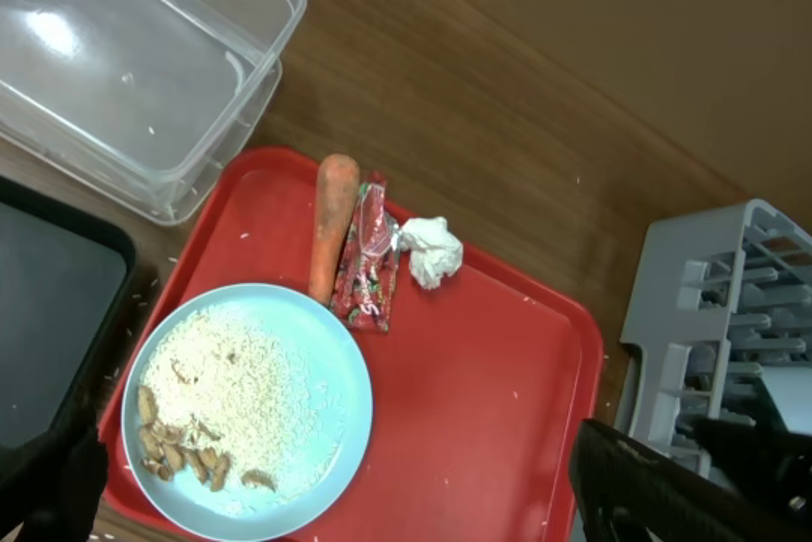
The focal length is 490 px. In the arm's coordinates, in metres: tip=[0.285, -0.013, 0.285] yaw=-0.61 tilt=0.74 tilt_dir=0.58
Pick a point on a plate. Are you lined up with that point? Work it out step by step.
Plate: at (340, 377)
Where the gripper would land if lowered vertically: (208, 397)
Error right in the image ≈ 0.102 m
Error up in the image ≈ 0.016 m
Image right, in the arm's axes = (cos(yaw), sin(yaw)) = (cos(-0.61), sin(-0.61)) = (0.820, -0.573)
Image up, in the arm's axes = (-sin(yaw), cos(yaw)) = (0.573, 0.820)
Move = error right × image right + error up × image up = 0.102 × (0.820, -0.573) + 0.016 × (0.573, 0.820) = (0.093, -0.045) m
Target = tip + move = (0.285, -0.013) + (0.093, -0.045) = (0.378, -0.058) m
Distance to move = √(0.093² + (-0.045)²) = 0.103 m
Lined up (within 0.02 m)? 0.103 ≥ 0.02, so no
